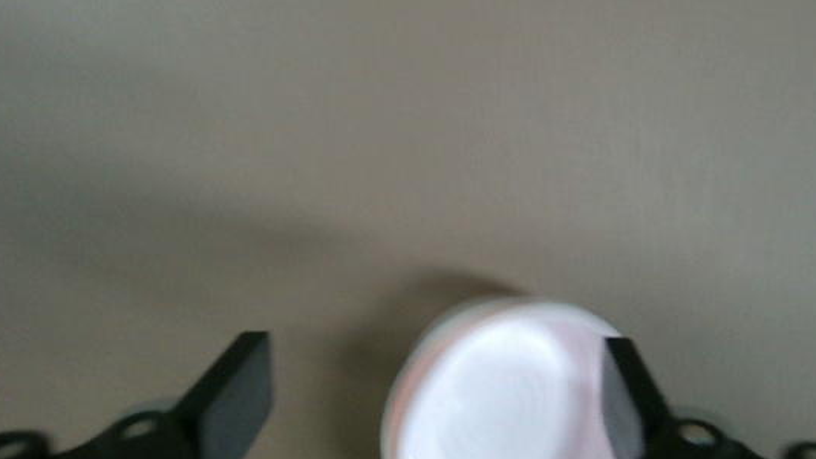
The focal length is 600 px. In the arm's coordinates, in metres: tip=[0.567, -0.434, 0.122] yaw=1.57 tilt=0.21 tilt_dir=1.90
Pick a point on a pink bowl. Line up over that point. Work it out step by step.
Pink bowl: at (507, 418)
Spot straight below the gripper: (404, 275)
Offset right in the image ≈ 0.042 m
Offset up in the image ≈ -0.060 m
Image right, in the arm's axes = (cos(yaw), sin(yaw)) = (cos(1.57), sin(1.57)) = (0.001, 1.000)
Image up, in the arm's axes = (-sin(yaw), cos(yaw)) = (-1.000, 0.001)
Move = offset right × image right + offset up × image up = 0.042 × (0.001, 1.000) + (-0.060) × (-1.000, 0.001) = (0.060, 0.042) m
Target = tip + move = (0.567, -0.434) + (0.060, 0.042) = (0.627, -0.392) m
Distance to move = √(0.060² + 0.042²) = 0.073 m
Lined up to begin with (within 0.02 m)? 0.073 ≥ 0.02, so no
